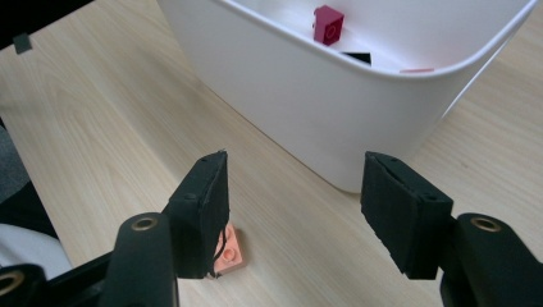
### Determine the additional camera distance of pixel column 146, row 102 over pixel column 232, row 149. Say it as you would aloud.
Forty-three millimetres.

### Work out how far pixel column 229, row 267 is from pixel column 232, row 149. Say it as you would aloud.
One hundred thirteen millimetres.

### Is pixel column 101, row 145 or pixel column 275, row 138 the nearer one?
Pixel column 275, row 138.

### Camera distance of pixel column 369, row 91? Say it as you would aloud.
One hundred eighteen millimetres.

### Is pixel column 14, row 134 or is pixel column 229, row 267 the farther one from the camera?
Pixel column 14, row 134.

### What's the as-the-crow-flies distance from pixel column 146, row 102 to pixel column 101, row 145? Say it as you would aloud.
Sixty-six millimetres.

